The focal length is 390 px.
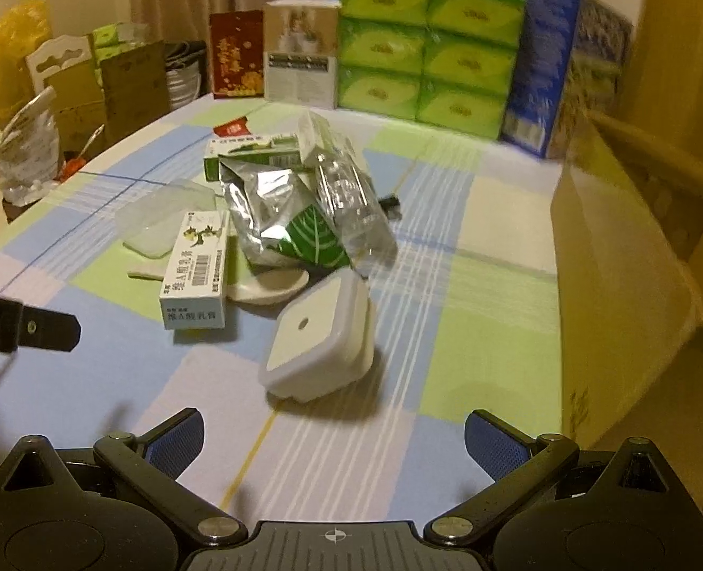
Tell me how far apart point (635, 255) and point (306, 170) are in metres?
0.250

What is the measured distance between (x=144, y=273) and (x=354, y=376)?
193mm

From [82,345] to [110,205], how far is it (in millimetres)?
199

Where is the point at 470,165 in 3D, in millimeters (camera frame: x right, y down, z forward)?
(155, -156, 485)

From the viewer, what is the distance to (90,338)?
23.3 centimetres

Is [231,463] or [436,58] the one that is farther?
[436,58]

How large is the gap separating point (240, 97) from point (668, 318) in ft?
2.293

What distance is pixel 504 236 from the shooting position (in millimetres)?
367

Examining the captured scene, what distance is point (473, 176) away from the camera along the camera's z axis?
463 mm

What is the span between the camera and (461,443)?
0.205 meters

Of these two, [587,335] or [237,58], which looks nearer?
[587,335]

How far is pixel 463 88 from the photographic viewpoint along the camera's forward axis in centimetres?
52.7

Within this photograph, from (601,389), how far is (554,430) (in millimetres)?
53

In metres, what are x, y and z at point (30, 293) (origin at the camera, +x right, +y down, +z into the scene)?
(-0.273, 0.001, 0.257)

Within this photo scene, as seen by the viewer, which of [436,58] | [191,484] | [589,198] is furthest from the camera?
[436,58]

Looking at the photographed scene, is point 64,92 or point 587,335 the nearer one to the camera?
point 587,335

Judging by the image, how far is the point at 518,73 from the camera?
50.0 cm

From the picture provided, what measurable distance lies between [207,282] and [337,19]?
0.492 m

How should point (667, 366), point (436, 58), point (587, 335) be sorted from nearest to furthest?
point (667, 366), point (587, 335), point (436, 58)

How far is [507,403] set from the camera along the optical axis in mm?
227

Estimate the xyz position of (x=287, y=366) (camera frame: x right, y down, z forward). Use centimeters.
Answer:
(-3.3, 4.1, 19.9)

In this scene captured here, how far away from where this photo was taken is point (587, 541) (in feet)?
0.147

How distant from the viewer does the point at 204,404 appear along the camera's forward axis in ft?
0.684
